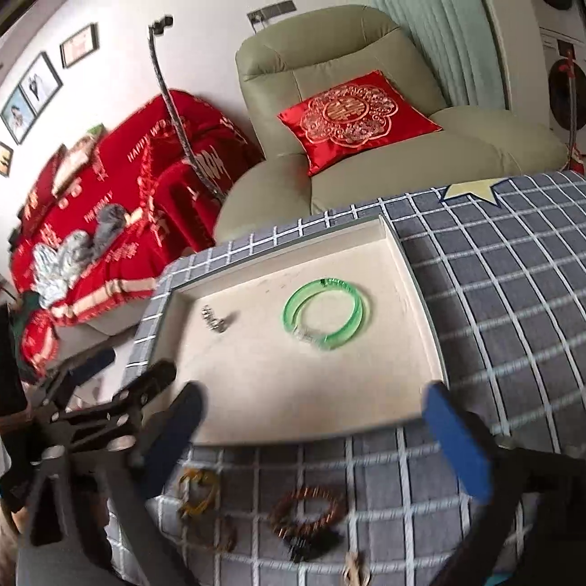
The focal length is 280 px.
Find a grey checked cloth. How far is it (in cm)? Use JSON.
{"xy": [490, 271], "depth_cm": 23.0}
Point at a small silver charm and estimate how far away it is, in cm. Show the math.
Location: (214, 324)
Opposite edges: (201, 309), (223, 331)
Apparent size = √((223 - 201)² + (331 - 309)²) = 31 px
True size ≈ 3.5 cm
Distance = focal length × true size / apparent size = 280 × 3.5 / 31 = 31.6 cm
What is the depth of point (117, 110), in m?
1.050
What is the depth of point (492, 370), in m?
0.179
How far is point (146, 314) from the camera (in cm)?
39.6
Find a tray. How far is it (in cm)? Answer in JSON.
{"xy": [272, 387], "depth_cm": 24.0}
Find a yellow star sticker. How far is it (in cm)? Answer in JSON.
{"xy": [482, 190], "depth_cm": 30.0}
